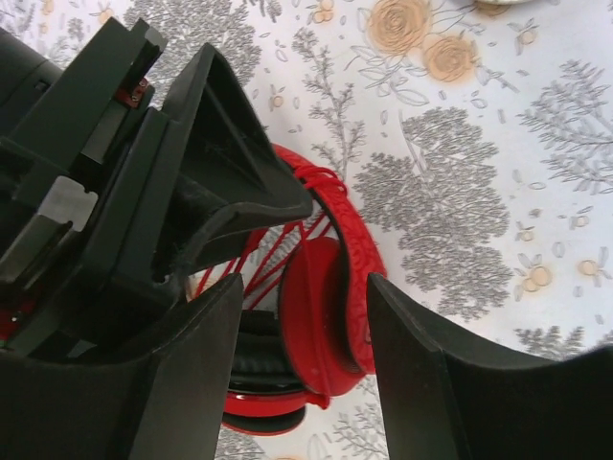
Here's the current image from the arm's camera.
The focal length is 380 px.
Operator: The spot at pixel (x=347, y=269) closer than 30 centimeters to the lens?
Robot: Yes.
Operator: what's the real distance the spot at pixel (x=472, y=228) to the spot at pixel (x=313, y=304)
(Unit: cm) No need to be exact. Number only.
Robot: 12
Operator: Distance of the spot at pixel (x=516, y=18) relative to the spot at pixel (x=171, y=350) (cm)? No need to be exact. Number only.
Robot: 26
